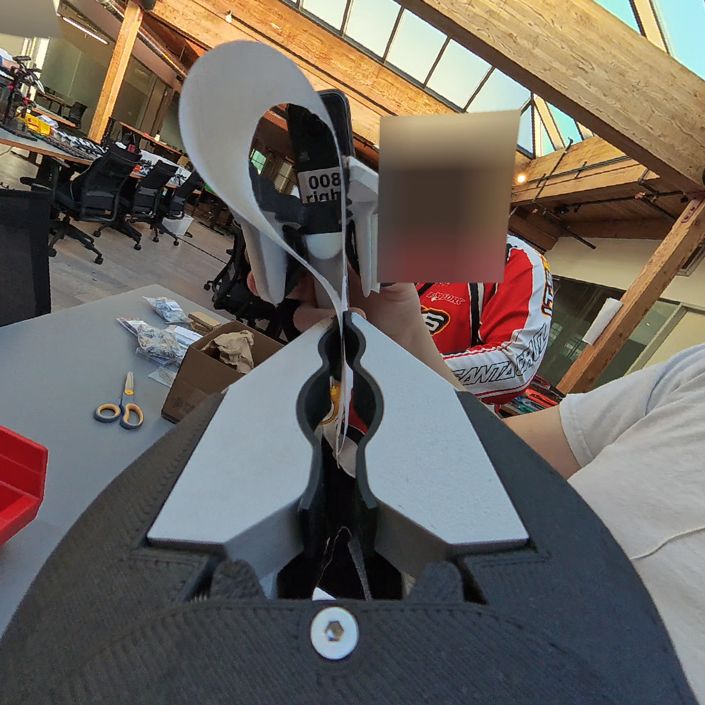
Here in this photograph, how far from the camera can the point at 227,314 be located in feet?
11.013

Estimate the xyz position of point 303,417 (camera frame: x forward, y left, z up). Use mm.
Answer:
(90, 11, -15)

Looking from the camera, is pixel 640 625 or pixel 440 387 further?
pixel 440 387

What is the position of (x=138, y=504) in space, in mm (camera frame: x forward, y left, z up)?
(70, 38, -27)

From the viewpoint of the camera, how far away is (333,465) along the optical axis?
381 millimetres

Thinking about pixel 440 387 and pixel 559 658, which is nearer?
pixel 559 658

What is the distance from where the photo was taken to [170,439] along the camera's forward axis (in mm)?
83

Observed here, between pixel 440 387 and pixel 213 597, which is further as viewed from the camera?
pixel 440 387

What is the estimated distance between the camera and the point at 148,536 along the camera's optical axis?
0.065m

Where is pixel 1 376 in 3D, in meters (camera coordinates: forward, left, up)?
(0.719, 0.640, -0.044)

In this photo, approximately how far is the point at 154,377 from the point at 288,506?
3.314 ft

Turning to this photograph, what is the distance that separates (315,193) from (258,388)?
0.235 m

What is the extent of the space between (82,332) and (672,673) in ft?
3.870

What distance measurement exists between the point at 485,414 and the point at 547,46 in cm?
386.0

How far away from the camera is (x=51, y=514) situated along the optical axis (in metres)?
0.541

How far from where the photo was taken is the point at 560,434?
0.431 meters

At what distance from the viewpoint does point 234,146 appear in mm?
111

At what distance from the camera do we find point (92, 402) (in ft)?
2.558

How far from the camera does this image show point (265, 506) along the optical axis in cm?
6.9

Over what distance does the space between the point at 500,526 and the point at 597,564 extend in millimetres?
14
